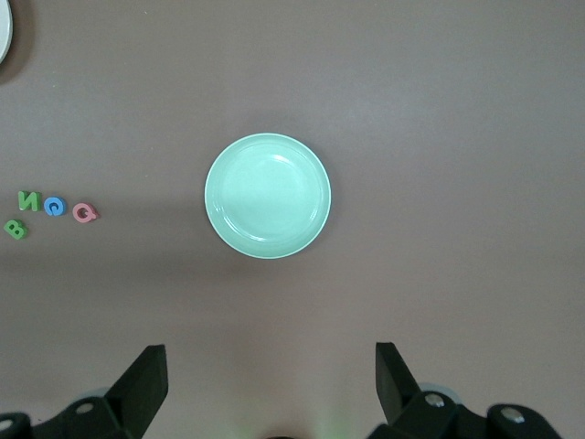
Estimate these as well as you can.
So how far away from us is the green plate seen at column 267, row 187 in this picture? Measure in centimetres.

About 57.4 cm

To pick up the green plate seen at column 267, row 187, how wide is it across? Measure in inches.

About 7.8 in

